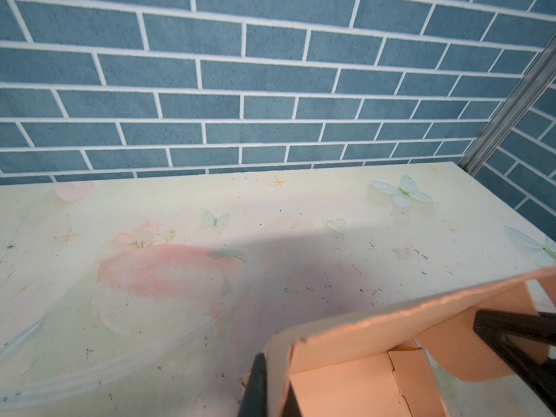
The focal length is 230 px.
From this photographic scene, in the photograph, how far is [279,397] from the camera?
0.214 feet

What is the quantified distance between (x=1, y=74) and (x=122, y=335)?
1.101ft

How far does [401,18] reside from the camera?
381mm

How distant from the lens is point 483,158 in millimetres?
612

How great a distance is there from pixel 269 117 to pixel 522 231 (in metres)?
0.502

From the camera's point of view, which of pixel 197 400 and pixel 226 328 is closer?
pixel 197 400

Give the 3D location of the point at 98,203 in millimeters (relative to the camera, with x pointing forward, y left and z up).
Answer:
(351, 279, 7)

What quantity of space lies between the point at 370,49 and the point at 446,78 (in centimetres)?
18.2

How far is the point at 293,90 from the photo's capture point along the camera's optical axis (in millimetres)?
400

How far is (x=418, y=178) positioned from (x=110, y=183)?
607mm

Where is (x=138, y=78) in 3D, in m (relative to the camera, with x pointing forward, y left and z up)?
(0.329, 0.194, 0.167)

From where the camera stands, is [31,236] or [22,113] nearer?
[31,236]

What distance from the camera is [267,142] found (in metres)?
0.448

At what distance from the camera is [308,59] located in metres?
0.378

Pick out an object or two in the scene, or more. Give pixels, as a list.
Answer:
- paper box (346,386)

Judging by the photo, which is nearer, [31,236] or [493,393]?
[493,393]

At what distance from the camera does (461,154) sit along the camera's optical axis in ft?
2.048

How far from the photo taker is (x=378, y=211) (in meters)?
0.432
